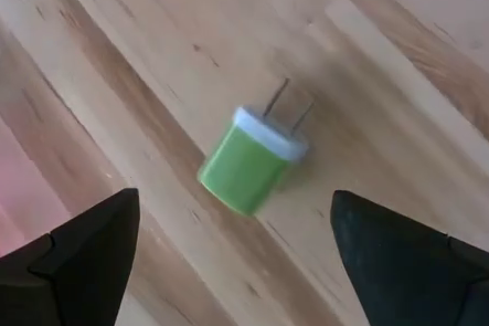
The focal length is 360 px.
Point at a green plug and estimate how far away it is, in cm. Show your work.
Position in the image: (253, 161)
Endpoints: (232, 123), (286, 168)
Size in pixels = sqrt((286 - 232)^2 + (168 - 123)^2) = 70 px
Actual size: about 2.6 cm
Distance = focal length * actual size / size in pixels = 360 * 2.6 / 70 = 13.4 cm
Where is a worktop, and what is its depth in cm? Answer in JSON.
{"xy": [400, 49], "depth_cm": 13.2}
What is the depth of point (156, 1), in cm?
16.8
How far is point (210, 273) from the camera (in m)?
0.175
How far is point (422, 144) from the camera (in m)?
0.133
